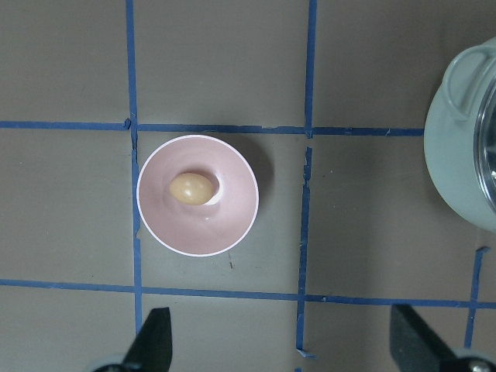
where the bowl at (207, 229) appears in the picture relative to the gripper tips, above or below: above
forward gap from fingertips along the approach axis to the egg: 12.2 inches
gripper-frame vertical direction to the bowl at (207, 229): down
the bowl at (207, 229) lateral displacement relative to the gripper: 2.8 inches left
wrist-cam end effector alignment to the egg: 3.5 inches left / 0.9 inches up
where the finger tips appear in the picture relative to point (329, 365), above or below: above
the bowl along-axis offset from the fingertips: 13.1 inches
